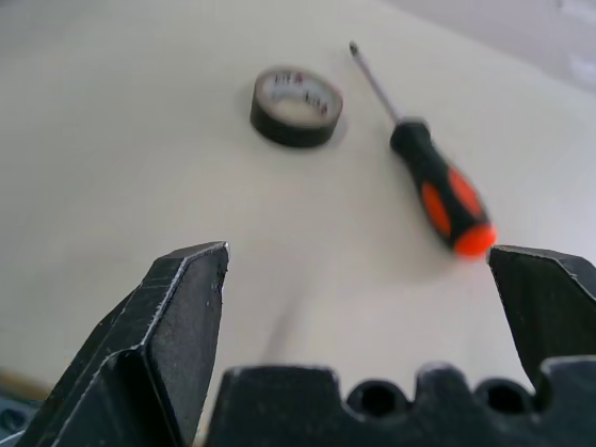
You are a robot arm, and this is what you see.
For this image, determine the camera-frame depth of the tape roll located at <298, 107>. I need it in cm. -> 23.7 centimetres
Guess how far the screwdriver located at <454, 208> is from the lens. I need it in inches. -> 8.4 inches
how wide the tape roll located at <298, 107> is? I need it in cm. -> 4.7 centimetres
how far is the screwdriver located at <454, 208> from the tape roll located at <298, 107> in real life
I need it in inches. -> 4.1 inches
